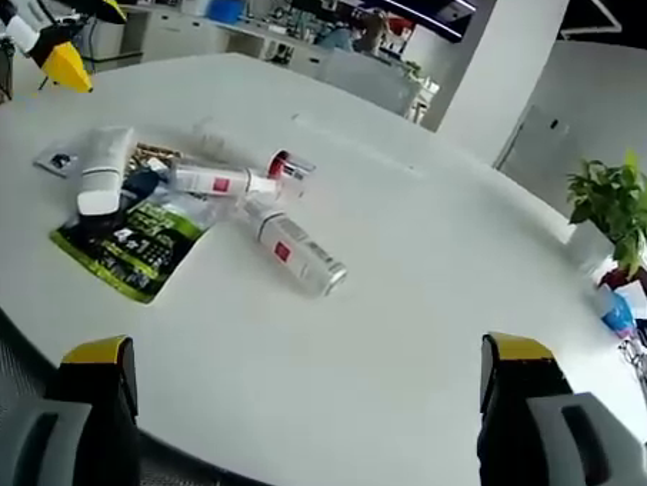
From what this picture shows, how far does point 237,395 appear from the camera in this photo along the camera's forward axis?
0.539ft

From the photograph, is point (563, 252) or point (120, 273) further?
point (563, 252)

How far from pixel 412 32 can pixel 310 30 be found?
8.328ft

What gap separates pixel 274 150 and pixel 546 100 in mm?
3217

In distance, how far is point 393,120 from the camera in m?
0.942

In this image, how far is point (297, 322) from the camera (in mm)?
225

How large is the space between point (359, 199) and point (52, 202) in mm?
375

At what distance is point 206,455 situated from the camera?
0.418ft

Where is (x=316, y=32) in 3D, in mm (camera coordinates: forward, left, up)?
(2978, 61, 2520)

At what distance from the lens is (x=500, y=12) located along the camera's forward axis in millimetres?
1638

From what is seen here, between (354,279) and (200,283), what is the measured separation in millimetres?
143

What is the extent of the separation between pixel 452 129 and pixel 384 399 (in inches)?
107.97

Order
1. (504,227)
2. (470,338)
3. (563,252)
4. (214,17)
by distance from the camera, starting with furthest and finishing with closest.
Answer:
1. (214,17)
2. (563,252)
3. (504,227)
4. (470,338)

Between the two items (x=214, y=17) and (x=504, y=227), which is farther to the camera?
(x=214, y=17)

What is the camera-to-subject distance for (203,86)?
1.811ft

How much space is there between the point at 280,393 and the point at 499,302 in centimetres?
31.5

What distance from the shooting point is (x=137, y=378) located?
143mm

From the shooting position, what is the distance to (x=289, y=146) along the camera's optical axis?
1.516 ft

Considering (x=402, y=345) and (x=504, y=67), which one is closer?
(x=402, y=345)

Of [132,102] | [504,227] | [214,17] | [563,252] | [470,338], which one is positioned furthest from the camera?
[214,17]

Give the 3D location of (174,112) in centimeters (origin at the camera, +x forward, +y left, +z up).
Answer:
(41.2, 24.2, 20.7)

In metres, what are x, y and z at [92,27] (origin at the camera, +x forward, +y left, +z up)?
(1.952, 2.625, 2.333)

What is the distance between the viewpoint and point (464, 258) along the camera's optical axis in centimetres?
40.3
